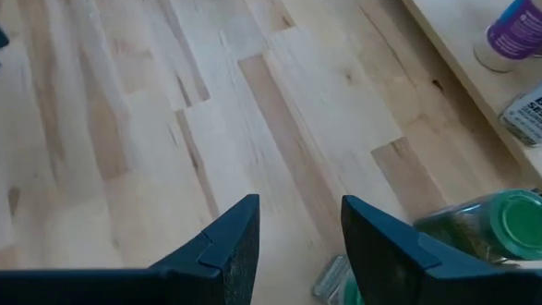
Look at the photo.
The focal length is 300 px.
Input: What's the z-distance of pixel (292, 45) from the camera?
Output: 35.9 centimeters
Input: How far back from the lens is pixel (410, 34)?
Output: 36.7 centimeters
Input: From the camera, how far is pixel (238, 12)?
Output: 37.5 centimeters
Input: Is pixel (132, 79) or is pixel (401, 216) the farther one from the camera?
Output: pixel (132, 79)
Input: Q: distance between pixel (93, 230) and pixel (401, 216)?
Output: 29.6 centimeters
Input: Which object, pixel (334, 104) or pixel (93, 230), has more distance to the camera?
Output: pixel (334, 104)
